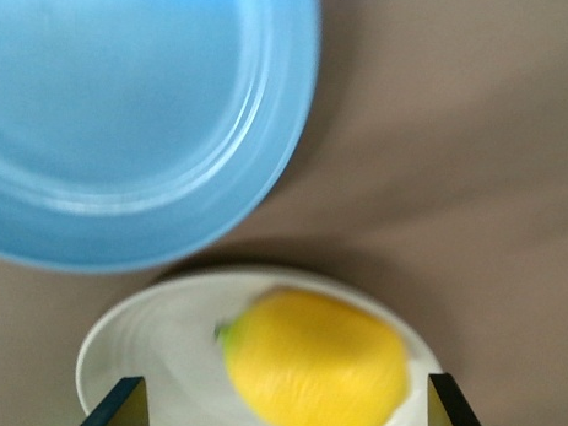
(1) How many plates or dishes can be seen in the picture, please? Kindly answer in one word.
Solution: Two
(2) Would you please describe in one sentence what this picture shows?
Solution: A slightly blurry view from above shows a yellow lemon with a green tip on a white dish, next to a blue plate on a brownish surface, with the gripper's dark fingertips at the bottom edge.
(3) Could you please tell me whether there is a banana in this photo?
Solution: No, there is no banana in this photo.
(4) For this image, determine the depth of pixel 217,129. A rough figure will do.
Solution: Roughly 0.18m from the viewpoint.
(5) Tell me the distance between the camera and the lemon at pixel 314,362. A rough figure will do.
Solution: Around 0.21m.
